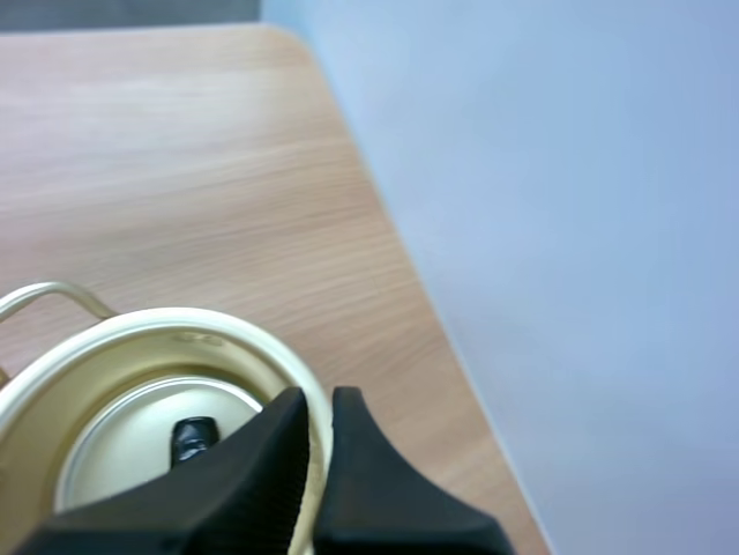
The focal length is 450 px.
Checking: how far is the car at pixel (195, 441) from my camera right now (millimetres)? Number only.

246

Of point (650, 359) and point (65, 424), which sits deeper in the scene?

point (65, 424)

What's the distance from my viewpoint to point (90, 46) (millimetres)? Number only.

359

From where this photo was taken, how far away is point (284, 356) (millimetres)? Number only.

236

